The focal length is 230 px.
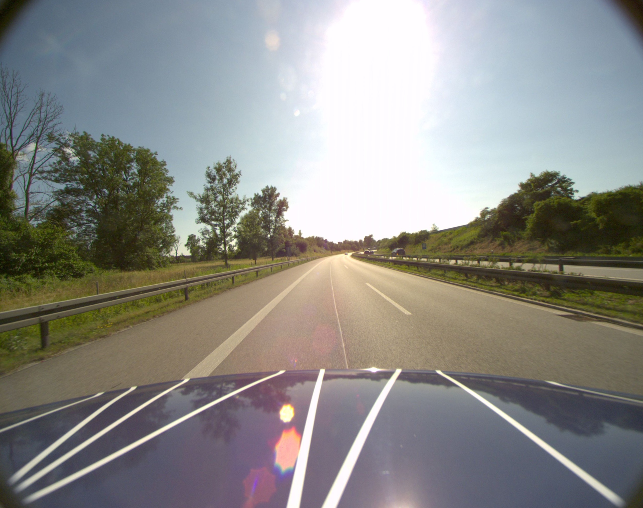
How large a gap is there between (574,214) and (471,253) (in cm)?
1338

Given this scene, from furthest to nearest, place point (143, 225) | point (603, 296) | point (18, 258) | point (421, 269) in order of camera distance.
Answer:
point (143, 225) > point (18, 258) > point (421, 269) > point (603, 296)

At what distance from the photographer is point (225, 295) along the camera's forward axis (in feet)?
31.5

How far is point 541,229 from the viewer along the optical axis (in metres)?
26.6

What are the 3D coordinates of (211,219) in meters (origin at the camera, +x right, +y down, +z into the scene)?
(-11.56, -3.79, 23.38)

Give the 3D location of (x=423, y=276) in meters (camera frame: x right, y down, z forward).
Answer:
(6.19, 1.23, 13.87)

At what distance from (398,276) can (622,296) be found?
10.5 metres

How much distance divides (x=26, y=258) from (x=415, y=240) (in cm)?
7695

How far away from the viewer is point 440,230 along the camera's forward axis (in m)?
65.0

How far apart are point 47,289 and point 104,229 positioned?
2896cm

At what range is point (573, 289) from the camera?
578 cm

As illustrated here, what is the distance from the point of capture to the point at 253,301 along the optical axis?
818 cm

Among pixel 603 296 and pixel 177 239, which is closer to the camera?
pixel 603 296

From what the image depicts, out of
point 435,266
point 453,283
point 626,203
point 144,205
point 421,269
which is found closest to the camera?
point 453,283

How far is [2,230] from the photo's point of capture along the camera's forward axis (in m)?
17.6

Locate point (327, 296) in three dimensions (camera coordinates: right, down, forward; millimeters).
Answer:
(166, 1552, 8824)

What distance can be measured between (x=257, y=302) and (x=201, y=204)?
1989 cm

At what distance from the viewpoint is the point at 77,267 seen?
74.7 feet

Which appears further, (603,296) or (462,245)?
(462,245)

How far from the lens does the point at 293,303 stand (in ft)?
24.9

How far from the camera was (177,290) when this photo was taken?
743 centimetres

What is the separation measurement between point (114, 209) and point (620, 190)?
247 ft

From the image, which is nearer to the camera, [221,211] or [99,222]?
[221,211]
